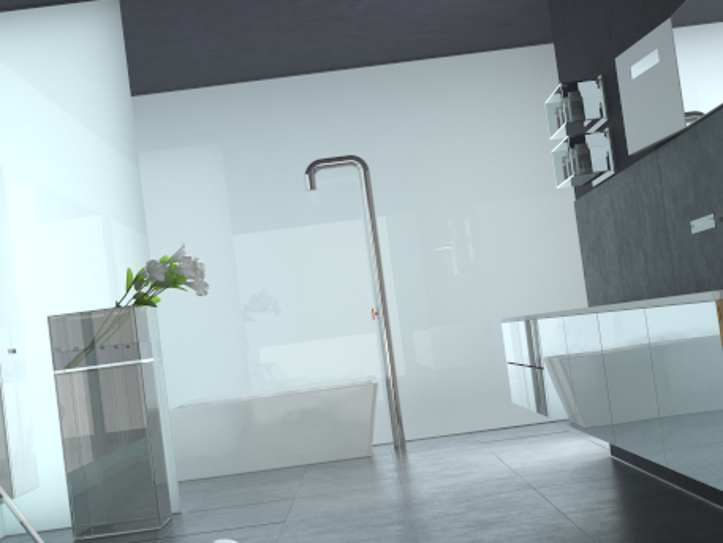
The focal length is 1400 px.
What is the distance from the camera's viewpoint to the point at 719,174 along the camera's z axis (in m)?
6.20

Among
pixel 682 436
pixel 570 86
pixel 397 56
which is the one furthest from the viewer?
pixel 397 56

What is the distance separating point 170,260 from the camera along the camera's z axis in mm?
9738

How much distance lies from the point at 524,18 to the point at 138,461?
583 centimetres

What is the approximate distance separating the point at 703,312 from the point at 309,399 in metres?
9.07

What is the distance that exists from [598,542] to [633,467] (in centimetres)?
280

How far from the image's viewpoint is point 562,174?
9.23 meters

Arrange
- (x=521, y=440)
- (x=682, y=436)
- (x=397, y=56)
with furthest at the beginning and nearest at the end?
(x=397, y=56), (x=521, y=440), (x=682, y=436)

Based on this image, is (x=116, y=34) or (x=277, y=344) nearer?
(x=116, y=34)

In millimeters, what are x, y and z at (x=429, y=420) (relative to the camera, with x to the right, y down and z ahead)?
(677, 1476, 13945)

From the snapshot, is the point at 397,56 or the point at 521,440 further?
the point at 397,56

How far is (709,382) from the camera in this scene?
12.8ft

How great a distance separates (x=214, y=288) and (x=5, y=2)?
4595 millimetres

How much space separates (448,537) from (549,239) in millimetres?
7114

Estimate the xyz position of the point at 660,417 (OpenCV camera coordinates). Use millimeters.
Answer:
(986, 480, 4618)

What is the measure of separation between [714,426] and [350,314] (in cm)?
1014

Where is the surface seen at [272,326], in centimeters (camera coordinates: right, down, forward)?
(-88, 55, 1398)

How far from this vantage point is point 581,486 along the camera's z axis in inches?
339

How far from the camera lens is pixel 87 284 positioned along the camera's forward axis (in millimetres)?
10161

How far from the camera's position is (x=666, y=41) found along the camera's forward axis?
6706mm

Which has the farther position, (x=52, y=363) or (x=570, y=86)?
(x=52, y=363)

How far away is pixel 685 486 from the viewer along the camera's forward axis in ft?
25.6

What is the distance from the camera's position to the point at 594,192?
9.30 metres
